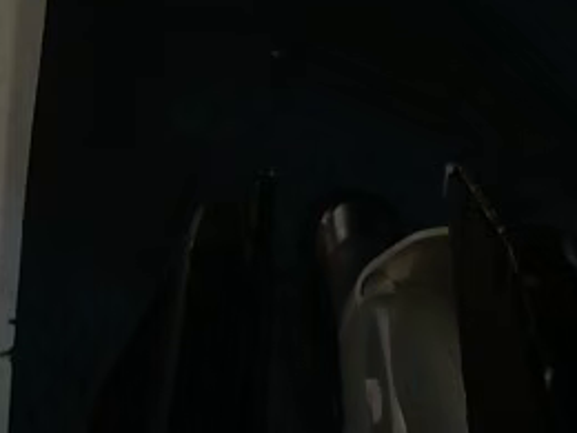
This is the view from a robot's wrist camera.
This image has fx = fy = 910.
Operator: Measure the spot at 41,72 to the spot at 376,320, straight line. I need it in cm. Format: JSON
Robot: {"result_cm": 34.5}
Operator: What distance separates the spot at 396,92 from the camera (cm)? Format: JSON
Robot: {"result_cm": 62.7}
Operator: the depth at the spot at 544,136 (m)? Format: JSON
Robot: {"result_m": 0.634}
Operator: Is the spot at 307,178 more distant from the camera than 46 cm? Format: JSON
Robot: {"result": true}
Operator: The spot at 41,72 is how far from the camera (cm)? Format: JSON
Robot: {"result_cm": 62.4}
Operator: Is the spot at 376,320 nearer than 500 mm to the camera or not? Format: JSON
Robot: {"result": true}
